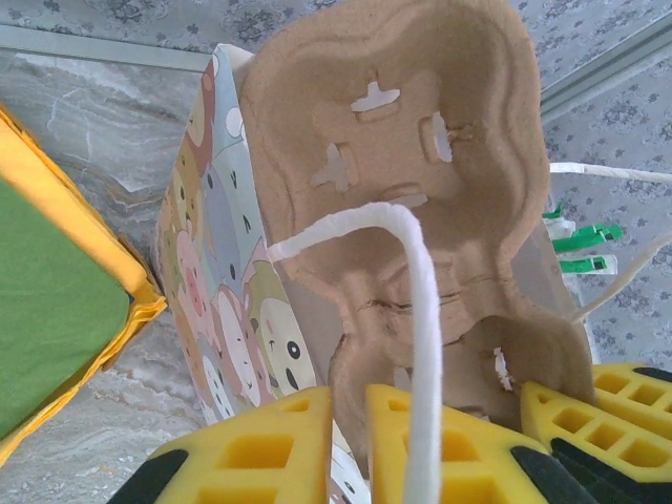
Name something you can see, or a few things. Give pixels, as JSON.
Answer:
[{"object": "cartoon-printed paper bag", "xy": [222, 295]}]

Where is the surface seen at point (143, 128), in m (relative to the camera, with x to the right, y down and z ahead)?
(-0.183, -0.114, 0.377)

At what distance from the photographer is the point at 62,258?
10.87 inches

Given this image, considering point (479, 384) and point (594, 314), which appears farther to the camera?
point (594, 314)

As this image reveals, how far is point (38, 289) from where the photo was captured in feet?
0.872

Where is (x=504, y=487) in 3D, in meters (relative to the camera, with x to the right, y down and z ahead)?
(0.021, 0.031, 0.053)

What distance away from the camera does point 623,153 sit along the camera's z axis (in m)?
0.646

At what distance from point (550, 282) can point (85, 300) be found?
28.6cm

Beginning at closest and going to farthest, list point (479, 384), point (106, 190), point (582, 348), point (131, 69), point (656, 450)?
point (656, 450) → point (582, 348) → point (479, 384) → point (106, 190) → point (131, 69)

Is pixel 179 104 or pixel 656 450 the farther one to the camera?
pixel 179 104

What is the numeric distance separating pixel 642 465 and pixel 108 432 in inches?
13.35

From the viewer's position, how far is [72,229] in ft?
0.942

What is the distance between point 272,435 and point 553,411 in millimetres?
118

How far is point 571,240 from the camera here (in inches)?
12.50

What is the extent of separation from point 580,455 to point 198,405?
0.304m

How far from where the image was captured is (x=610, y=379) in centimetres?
15.5

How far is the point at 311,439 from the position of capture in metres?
0.066

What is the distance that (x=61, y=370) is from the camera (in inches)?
10.26
